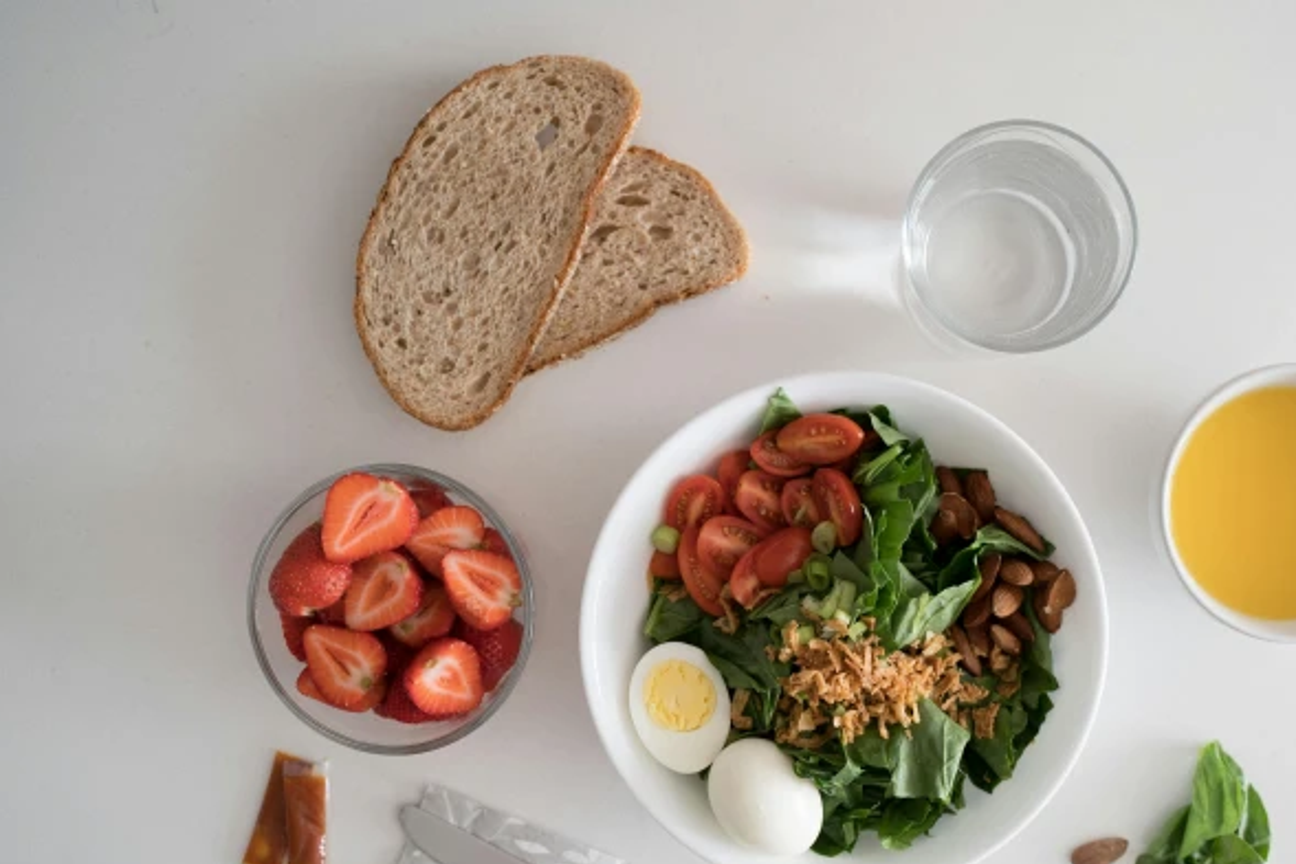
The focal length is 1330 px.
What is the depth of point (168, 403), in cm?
60.6
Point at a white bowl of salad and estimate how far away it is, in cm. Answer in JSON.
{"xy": [846, 636], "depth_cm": 51.4}
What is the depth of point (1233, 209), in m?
0.59
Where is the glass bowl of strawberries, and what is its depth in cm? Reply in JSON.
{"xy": [390, 610], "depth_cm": 54.8}
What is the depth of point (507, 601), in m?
0.56
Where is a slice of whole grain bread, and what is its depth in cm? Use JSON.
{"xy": [487, 231], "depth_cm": 57.6}
